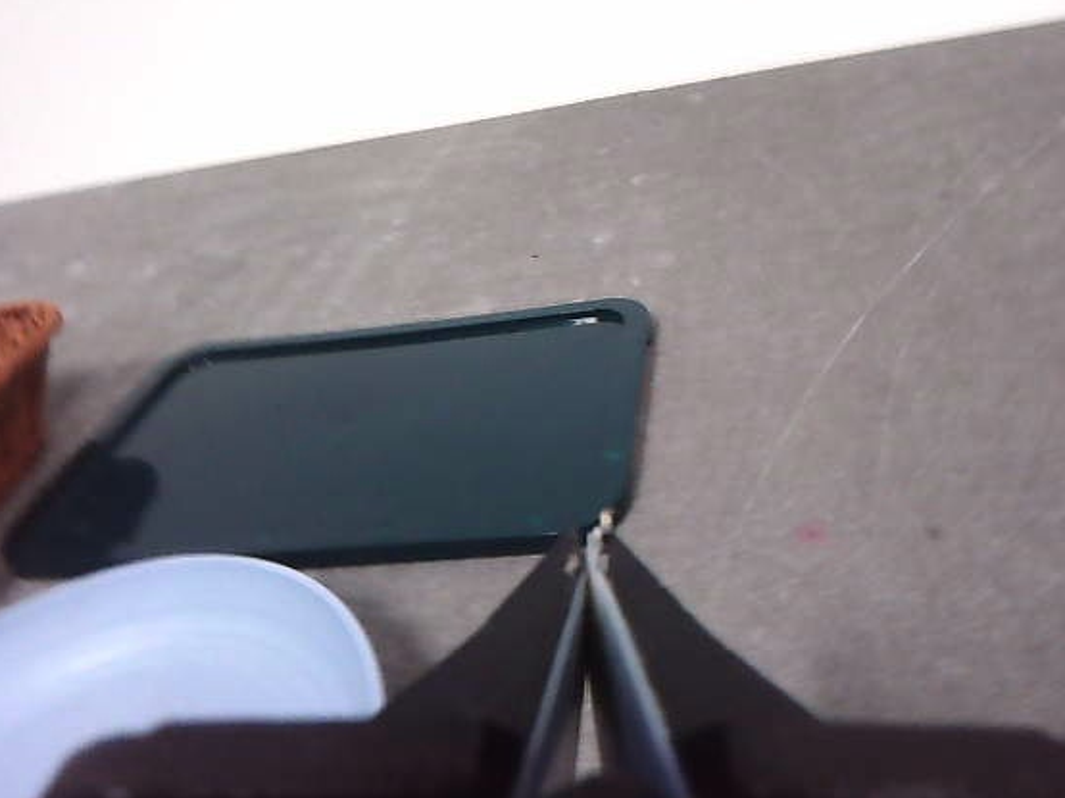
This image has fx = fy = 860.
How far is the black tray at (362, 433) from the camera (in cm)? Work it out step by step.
True span ≈ 27.1 cm
Opposite edges: (45, 487), (643, 418)
Span in pixels = sqrt((643 - 45)^2 + (487 - 418)^2) = 602 px
Depth = focal length * true span / span in pixels = 860 * 27.1 / 602 = 38.7 cm
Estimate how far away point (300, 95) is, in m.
0.77
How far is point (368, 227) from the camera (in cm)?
59.9
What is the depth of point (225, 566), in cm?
29.4
